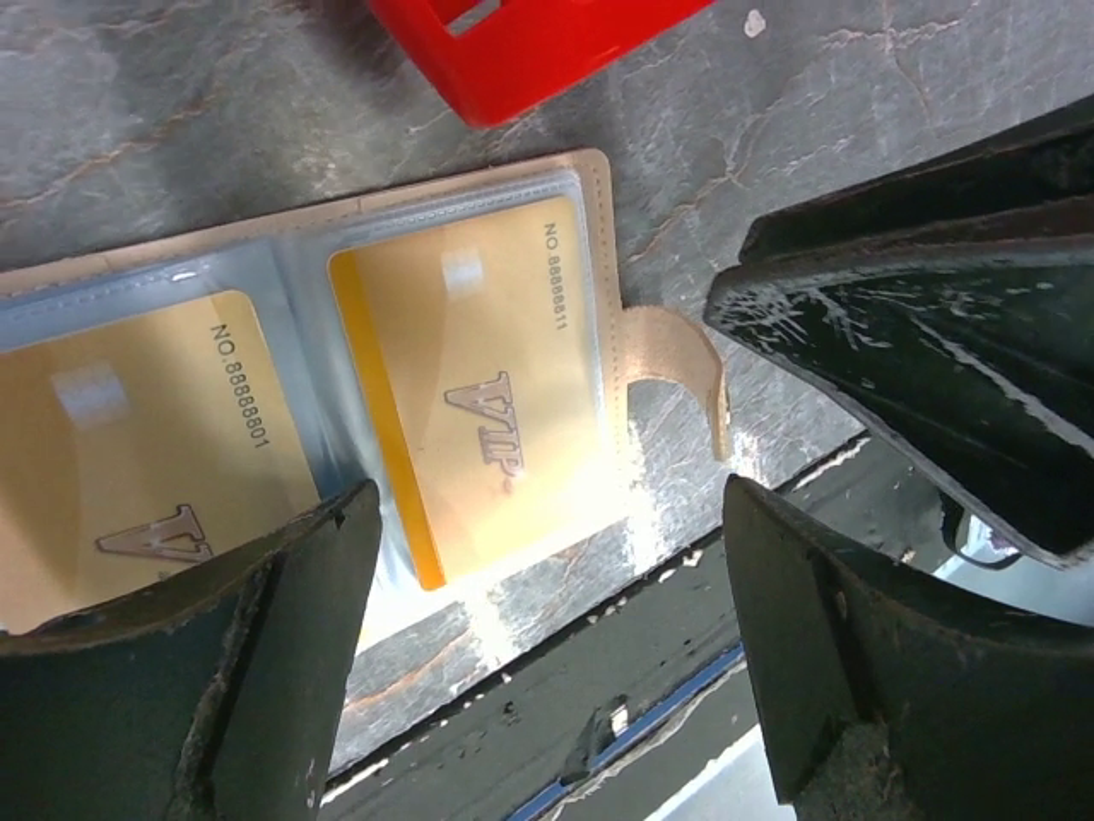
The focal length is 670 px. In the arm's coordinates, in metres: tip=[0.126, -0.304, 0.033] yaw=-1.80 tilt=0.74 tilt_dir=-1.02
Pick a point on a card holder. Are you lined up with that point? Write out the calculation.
Card holder: pixel (447, 349)
Spot straight below the gripper: (495, 461)
Offset right in the image ≈ -0.011 m
Offset up in the image ≈ 0.031 m
Image right, in the arm's axes = (cos(yaw), sin(yaw)) = (cos(-1.80), sin(-1.80)) = (-0.227, -0.974)
Image up, in the arm's axes = (-sin(yaw), cos(yaw)) = (0.974, -0.227)
Move = offset right · image right + offset up · image up = -0.011 · (-0.227, -0.974) + 0.031 · (0.974, -0.227) = (0.033, 0.004) m
New position = tip + move = (0.126, -0.304) + (0.033, 0.004) = (0.159, -0.300) m
Distance to move = √(0.033² + 0.004²) = 0.033 m
Lined up (within 0.02 m)? 0.033 ≥ 0.02, so no
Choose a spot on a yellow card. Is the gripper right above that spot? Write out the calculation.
Yellow card: pixel (469, 317)
Spot straight below the gripper: (495, 461)
Offset right in the image ≈ -0.006 m
Offset up in the image ≈ 0.038 m
Image right, in the arm's axes = (cos(yaw), sin(yaw)) = (cos(-1.80), sin(-1.80)) = (-0.227, -0.974)
Image up, in the arm's axes = (-sin(yaw), cos(yaw)) = (0.974, -0.227)
Move = offset right · image right + offset up · image up = -0.006 · (-0.227, -0.974) + 0.038 · (0.974, -0.227) = (0.038, -0.003) m
New position = tip + move = (0.126, -0.304) + (0.038, -0.003) = (0.164, -0.307) m
Distance to move = √(0.038² + (-0.003)²) = 0.038 m
Lined up (within 0.02 m)? 0.038 ≥ 0.02, so no
